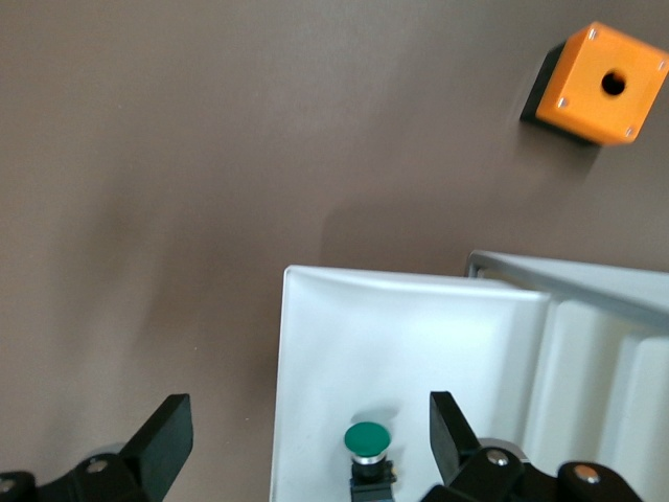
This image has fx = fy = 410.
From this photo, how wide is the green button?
0.038 meters.

